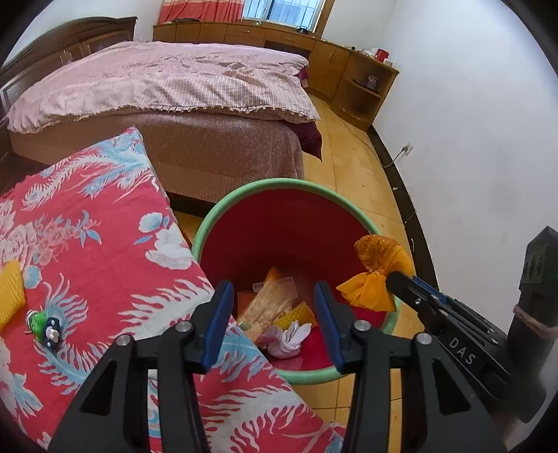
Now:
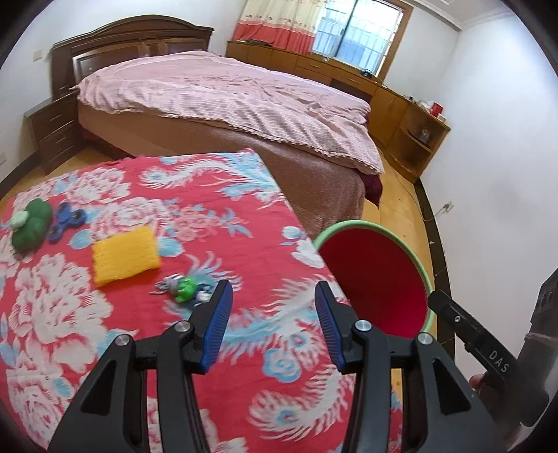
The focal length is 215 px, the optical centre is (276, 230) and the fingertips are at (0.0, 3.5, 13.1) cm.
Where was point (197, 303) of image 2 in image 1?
[48, 342]
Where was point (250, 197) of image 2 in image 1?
[110, 187]
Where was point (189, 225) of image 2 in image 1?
[49, 244]
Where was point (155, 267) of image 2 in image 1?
[23, 303]
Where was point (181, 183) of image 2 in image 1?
[51, 195]
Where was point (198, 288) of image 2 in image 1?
[47, 324]
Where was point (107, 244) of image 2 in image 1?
out of view
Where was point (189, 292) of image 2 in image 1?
[37, 330]
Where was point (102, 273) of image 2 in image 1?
out of view
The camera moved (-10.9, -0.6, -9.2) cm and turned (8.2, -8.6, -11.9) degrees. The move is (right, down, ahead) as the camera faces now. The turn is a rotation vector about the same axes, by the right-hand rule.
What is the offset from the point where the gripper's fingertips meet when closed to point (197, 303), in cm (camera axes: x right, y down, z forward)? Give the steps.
Match in image 1: (48, 342)
Lens distortion: too large to triangulate
Estimated depth: about 18.2 cm
Right of the camera: about -7.4 cm
Down from the camera: about 6.8 cm
From the fingertips = (right, down, depth) - fingertips = (-7.4, 6.8, 18.2) - (0.0, 3.5, 13.1) = (-7.4, 3.3, 5.1) cm
Between the fingers? no
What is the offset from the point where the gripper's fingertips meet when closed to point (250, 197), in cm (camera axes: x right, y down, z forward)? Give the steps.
Match in image 1: (110, 187)
Lens distortion: too large to triangulate
Estimated depth: about 31.3 cm
Right of the camera: about -3.9 cm
Down from the camera: about -5.0 cm
From the fingertips = (right, down, depth) - fingertips = (-3.9, -5.0, 31.3) - (0.0, 3.5, 13.1) = (-3.9, -8.5, 18.2) cm
Between the fingers? no
